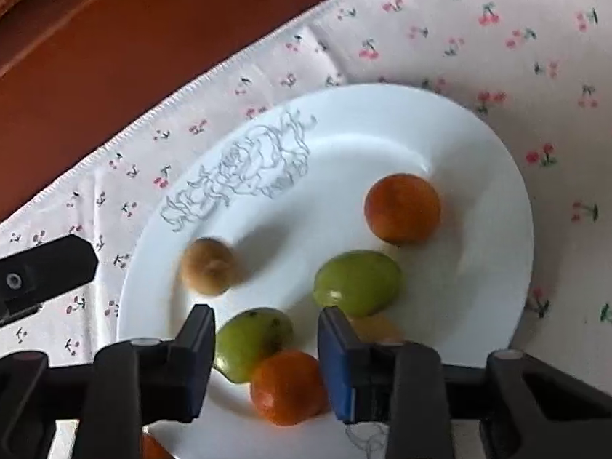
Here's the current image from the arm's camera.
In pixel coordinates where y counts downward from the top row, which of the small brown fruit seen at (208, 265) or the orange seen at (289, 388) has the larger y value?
the orange

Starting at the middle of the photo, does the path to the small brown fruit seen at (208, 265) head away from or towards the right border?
away from

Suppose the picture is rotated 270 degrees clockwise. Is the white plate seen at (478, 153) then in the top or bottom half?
top

